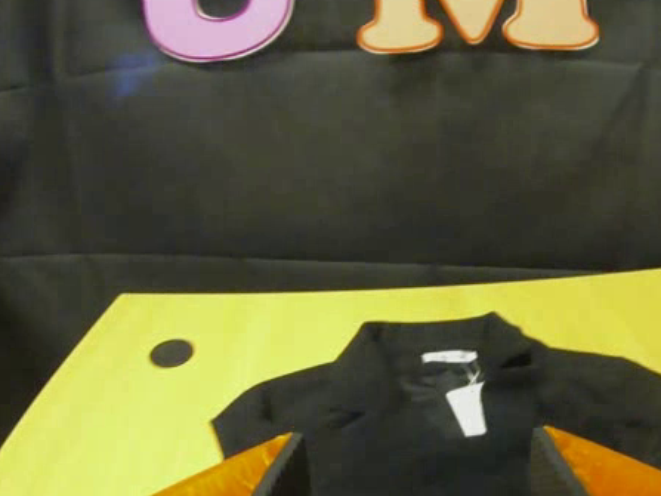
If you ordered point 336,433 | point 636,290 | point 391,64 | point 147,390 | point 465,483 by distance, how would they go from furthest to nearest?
point 391,64 > point 636,290 > point 147,390 > point 336,433 > point 465,483

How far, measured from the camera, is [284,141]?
2.199 feet

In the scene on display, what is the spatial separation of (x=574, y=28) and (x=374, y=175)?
1.237ft

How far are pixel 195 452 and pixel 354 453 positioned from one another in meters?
0.134

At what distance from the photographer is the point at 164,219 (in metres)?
0.754

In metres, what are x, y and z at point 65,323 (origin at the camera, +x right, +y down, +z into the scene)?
(-0.540, 0.172, 0.827)

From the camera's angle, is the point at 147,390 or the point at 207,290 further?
the point at 207,290

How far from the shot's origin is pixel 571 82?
1.798 feet

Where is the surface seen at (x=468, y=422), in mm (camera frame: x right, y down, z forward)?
(110, 168, 356)

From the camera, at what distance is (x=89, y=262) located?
0.790 meters

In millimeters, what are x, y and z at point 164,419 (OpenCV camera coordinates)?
(-162, 181, 397)

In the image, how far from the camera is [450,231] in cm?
70.1

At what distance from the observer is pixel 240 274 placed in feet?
2.574

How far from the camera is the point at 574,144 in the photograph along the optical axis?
59.5cm

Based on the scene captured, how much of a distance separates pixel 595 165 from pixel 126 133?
737 mm

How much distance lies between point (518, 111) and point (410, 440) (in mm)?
502

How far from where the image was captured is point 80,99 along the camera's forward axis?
0.678 metres

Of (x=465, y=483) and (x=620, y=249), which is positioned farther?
(x=620, y=249)

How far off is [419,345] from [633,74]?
0.519 m

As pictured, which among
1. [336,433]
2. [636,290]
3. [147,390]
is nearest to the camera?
[336,433]

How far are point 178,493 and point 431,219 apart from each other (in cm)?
63.7

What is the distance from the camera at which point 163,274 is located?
798mm

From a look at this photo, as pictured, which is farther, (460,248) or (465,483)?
(460,248)
